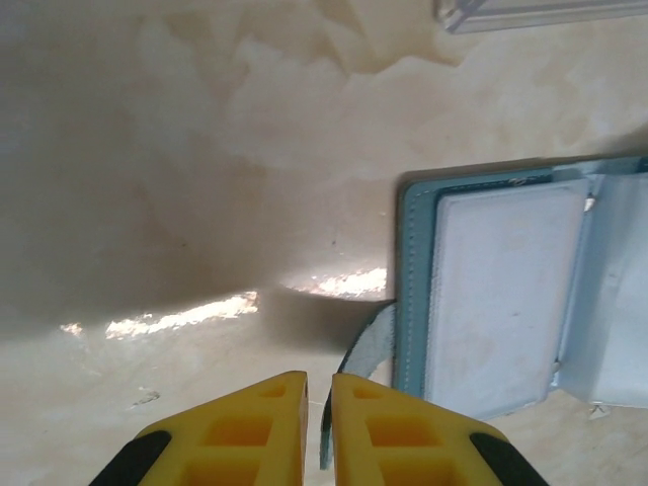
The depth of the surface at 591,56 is 0.130 metres.
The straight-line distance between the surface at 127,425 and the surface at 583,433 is 0.219 metres.
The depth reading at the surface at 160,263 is 0.107 metres.
